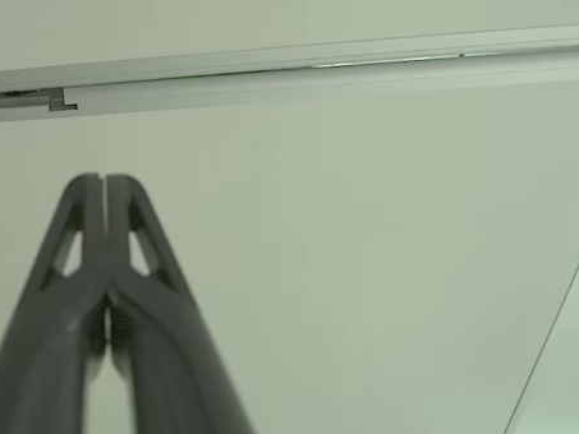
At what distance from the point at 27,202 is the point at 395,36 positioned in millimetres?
512

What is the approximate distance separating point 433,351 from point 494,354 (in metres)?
0.113

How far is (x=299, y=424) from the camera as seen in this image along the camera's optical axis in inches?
48.07

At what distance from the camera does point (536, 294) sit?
1145mm

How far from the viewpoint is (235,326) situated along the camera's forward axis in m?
1.022

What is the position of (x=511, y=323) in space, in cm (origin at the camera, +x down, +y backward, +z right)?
(17.0, -117.9, 35.7)

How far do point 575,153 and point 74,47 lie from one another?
2.299 feet

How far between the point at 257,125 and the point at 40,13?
0.308 m

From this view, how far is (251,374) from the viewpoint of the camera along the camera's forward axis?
1094 millimetres

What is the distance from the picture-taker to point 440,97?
0.859m

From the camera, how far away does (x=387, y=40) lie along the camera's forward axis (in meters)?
0.795

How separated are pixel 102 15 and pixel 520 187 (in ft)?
2.096

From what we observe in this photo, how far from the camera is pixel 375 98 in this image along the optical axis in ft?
2.733

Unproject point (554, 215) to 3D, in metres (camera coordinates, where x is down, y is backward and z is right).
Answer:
(-0.009, -1.041, 0.378)

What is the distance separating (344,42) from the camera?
78.4cm

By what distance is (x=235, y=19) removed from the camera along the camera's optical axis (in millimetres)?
727

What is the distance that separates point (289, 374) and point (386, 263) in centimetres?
26.7

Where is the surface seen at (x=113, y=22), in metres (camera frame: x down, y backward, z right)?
(-0.225, -0.680, -0.195)
